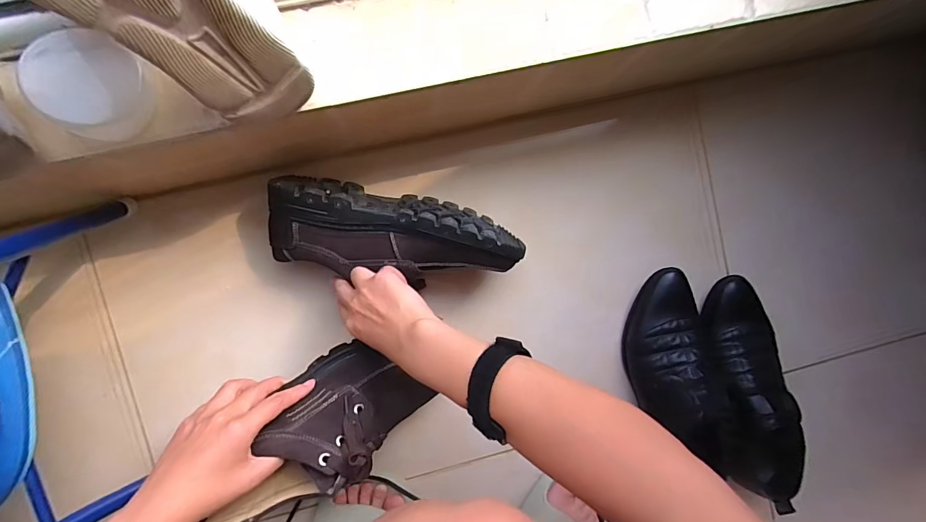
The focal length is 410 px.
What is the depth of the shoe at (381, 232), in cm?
47.2
